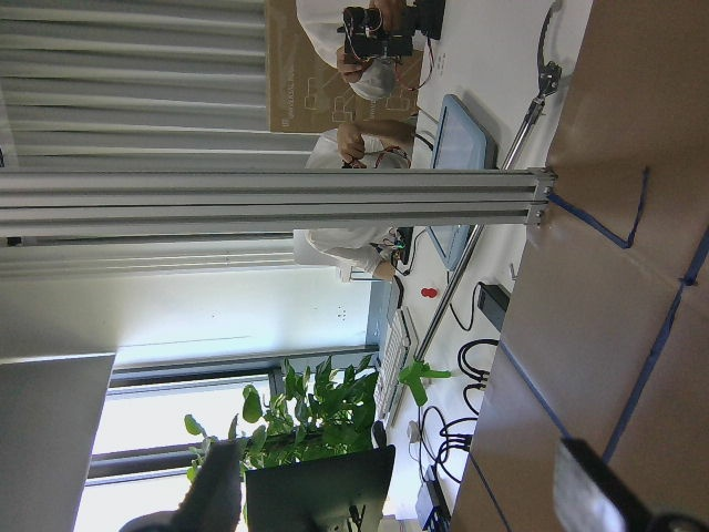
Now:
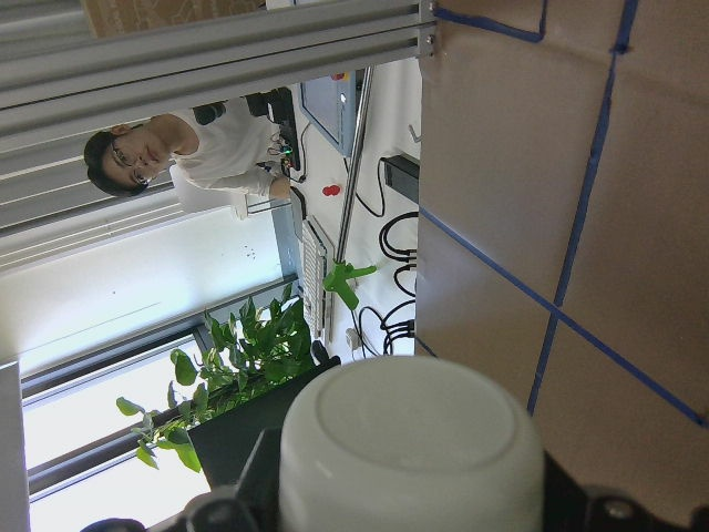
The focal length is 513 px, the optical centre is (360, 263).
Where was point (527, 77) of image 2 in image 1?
[611, 271]
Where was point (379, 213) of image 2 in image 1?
[466, 327]
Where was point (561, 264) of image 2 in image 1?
[609, 436]
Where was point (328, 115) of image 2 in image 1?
[443, 231]
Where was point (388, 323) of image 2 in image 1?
[449, 430]
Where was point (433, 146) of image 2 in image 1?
[522, 294]
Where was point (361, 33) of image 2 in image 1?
[481, 200]
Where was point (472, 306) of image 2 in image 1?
[526, 444]
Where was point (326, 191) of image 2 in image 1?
[424, 291]
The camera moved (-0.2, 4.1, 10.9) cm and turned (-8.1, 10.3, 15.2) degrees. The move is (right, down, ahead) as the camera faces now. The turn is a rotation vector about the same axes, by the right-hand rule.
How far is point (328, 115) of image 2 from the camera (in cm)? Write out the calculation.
In image 1: (443, 231)
Lens distortion: small
Corrected for the turn = (443, 231) rotated by (8.1, -10.3, -15.2) degrees = (331, 150)
Shift in y = 150 - 115 = 35 px
Pixels from centre = 150 - 263 = -113 px
Depth = (focal length × move down - pixels from centre × move ahead) / shift = (513 × 4.1 - (-113) × 10.9) / 35 = (2103.3 - (-1231.7)) / 35 = 3335 / 35 = 95.3 cm
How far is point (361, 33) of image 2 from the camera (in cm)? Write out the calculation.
In image 1: (481, 200)
Lens distortion: small
Corrected for the turn = (481, 200) rotated by (8.1, -10.3, -15.2) degrees = (359, 110)
Shift in y = 110 - 33 = 77 px
Pixels from centre = 110 - 263 = -153 px
Depth = (focal length × move down - pixels from centre × move ahead) / shift = (513 × 4.1 - (-153) × 10.9) / 77 = (2103.3 - (-1667.7)) / 77 = 3771 / 77 = 49.0 cm
